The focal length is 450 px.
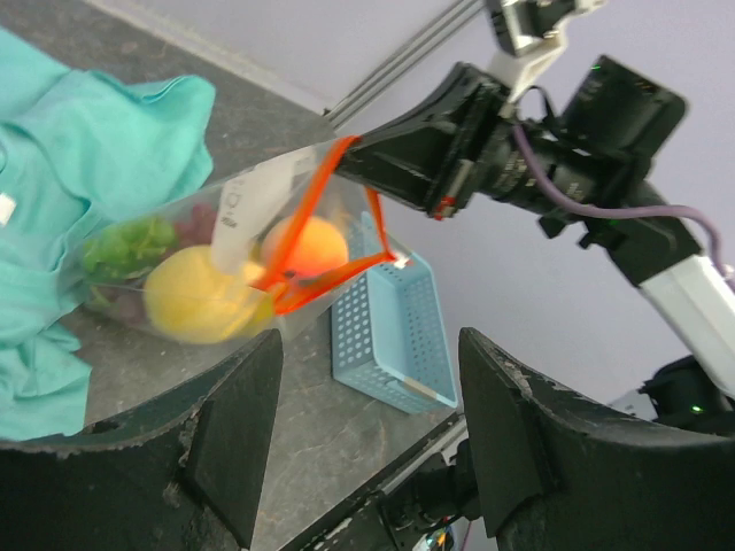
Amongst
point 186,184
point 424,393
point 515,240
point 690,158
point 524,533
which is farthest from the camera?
point 515,240

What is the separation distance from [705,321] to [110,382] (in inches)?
20.25

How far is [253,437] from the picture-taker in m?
0.110

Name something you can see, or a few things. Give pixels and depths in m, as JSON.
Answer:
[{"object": "orange zip strip", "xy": [304, 219], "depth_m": 0.298}, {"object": "lemon", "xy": [202, 293], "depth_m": 0.315}]

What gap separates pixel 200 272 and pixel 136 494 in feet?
0.896

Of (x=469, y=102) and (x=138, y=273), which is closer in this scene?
(x=469, y=102)

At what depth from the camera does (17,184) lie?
371 millimetres

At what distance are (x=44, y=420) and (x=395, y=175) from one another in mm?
319

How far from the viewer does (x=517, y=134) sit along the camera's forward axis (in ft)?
1.014

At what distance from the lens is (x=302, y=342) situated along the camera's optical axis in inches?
23.91

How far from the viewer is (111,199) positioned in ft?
1.444

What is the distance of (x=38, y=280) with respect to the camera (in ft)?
1.086

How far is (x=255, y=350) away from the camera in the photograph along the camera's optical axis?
0.117 metres

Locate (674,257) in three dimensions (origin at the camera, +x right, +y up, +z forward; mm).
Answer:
(234, 13, 346)

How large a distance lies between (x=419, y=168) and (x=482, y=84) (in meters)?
0.069

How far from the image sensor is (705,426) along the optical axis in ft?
1.397

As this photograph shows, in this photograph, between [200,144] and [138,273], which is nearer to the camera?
[138,273]

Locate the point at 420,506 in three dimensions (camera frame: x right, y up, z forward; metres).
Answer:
(0.062, -0.314, 0.601)
